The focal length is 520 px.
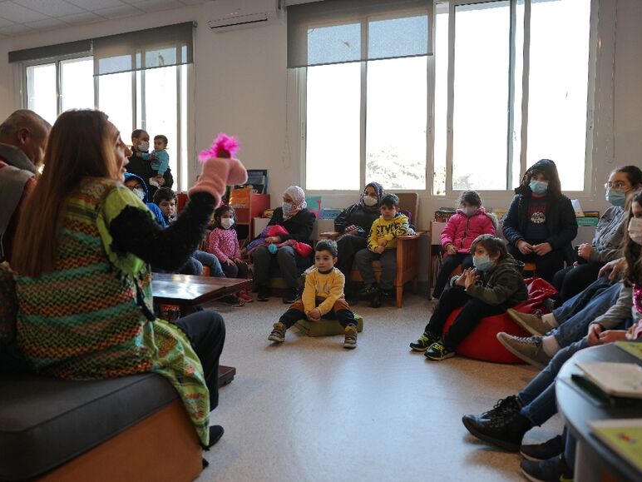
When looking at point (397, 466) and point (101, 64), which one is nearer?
point (397, 466)

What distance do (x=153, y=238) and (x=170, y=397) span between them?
20.0 inches

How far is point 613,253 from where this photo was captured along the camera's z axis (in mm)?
3258

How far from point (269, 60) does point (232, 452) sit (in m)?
4.78

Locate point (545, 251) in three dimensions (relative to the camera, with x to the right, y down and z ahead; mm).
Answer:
(1697, 82, 3914)

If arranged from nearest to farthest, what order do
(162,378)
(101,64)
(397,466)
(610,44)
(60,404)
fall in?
1. (60,404)
2. (162,378)
3. (397,466)
4. (610,44)
5. (101,64)

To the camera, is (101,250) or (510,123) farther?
(510,123)

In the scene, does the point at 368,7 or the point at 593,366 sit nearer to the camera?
the point at 593,366

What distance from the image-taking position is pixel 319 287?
3609mm

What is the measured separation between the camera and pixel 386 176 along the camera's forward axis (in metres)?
5.51

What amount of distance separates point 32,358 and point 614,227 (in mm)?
3368

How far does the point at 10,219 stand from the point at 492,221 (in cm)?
370

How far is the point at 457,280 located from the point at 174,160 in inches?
176

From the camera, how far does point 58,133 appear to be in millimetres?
1421

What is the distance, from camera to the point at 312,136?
230 inches

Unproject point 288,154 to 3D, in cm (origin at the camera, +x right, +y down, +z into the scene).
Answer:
(-37, -98, 583)

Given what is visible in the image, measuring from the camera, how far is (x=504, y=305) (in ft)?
9.75

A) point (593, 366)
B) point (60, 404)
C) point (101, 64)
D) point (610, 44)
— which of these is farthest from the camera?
point (101, 64)

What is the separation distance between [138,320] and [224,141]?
59cm

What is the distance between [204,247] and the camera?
4973mm

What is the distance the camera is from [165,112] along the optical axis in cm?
655

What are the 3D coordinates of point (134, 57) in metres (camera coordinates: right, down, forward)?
(-2.33, -2.30, 6.45)

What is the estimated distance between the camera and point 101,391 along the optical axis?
135 centimetres
